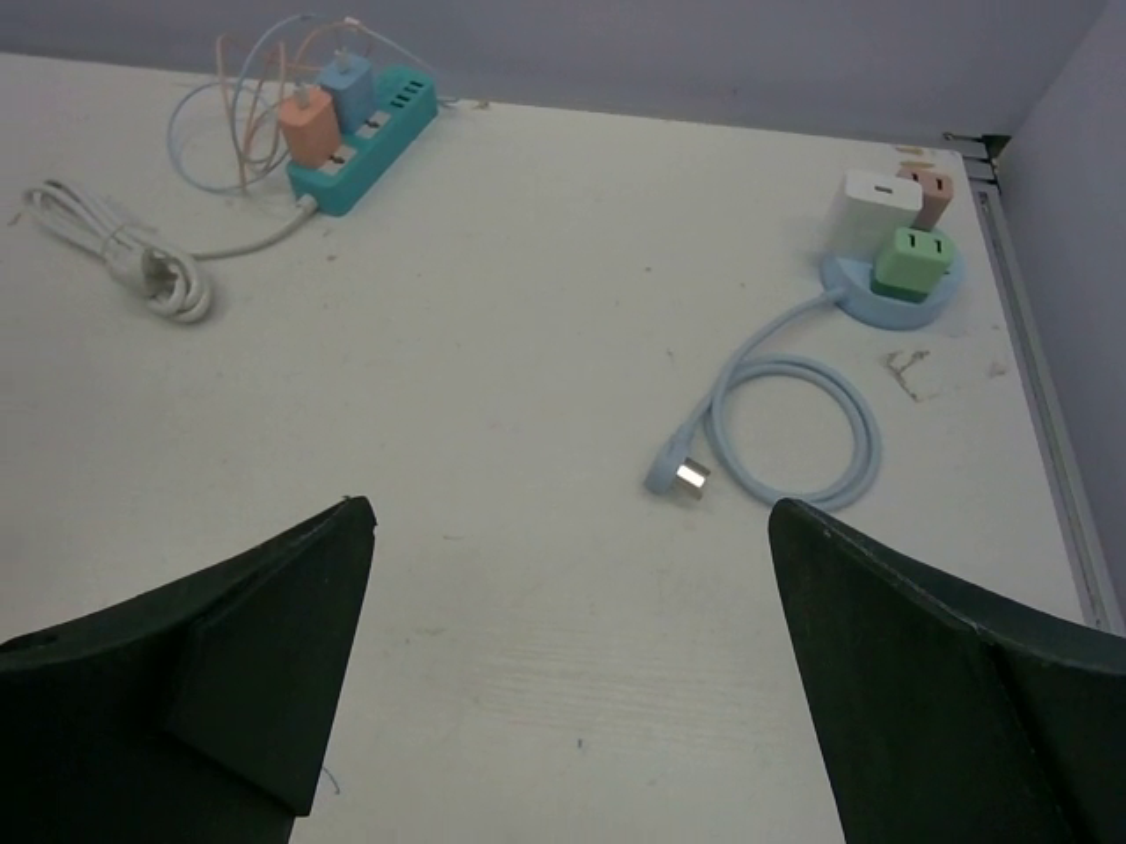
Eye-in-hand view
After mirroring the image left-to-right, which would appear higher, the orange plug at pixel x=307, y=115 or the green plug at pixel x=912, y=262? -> the orange plug
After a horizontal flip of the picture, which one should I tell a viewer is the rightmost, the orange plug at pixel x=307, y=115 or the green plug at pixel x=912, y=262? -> the orange plug
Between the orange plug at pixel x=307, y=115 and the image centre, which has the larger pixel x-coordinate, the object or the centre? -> the centre
